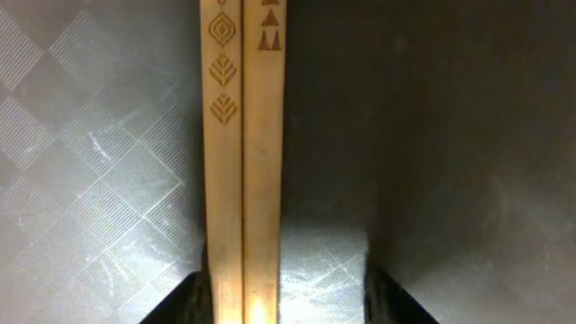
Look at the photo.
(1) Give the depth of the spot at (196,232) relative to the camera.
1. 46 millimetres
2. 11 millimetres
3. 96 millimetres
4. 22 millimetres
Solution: 3
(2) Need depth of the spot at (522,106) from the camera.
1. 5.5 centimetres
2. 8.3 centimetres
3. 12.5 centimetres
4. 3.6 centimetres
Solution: 2
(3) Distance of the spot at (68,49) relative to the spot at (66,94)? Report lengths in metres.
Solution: 0.009 metres.
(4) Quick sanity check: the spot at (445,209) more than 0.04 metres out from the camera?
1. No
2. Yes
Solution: 2
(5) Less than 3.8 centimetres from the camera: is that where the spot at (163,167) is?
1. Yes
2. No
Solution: 2
